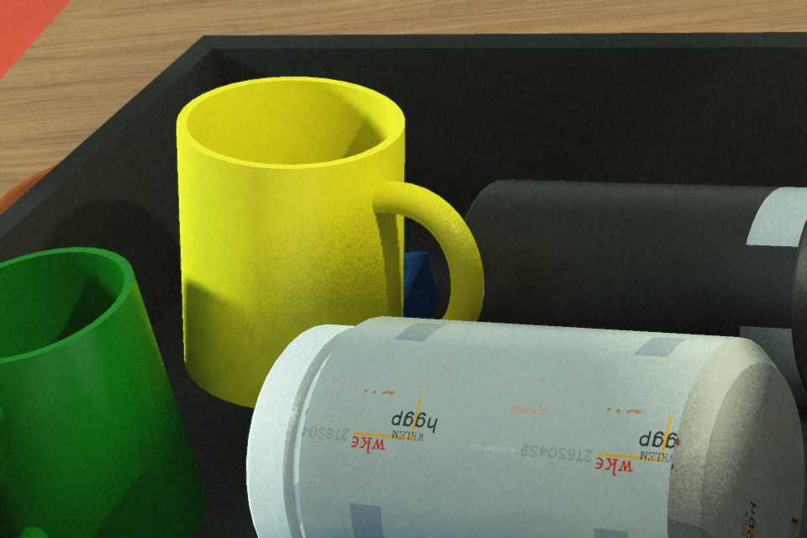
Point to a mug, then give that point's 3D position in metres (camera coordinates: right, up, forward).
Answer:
(298, 224), at (-0.031, 0.013, 0.781)

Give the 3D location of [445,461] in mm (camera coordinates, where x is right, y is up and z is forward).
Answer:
(11, -49, 665)

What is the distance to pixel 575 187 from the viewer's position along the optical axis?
2.683 feet

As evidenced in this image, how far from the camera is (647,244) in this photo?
0.785 m

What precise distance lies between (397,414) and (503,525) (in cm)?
4.2

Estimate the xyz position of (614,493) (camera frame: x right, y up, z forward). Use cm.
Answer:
(5.2, -5.5, 64.1)

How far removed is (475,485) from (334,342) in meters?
0.072

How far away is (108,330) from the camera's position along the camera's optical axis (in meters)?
0.776

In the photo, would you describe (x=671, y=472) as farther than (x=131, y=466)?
No

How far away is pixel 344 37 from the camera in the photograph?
3.117ft

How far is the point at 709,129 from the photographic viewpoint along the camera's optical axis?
0.886 metres

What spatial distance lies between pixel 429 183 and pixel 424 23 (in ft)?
0.649

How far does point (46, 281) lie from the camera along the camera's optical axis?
82.8 cm

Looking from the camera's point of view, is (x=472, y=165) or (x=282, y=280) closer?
(x=282, y=280)

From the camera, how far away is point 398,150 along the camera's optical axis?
795 mm

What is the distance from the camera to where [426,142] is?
37.27 inches

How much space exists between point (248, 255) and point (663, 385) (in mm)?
183

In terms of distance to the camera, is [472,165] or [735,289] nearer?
[735,289]
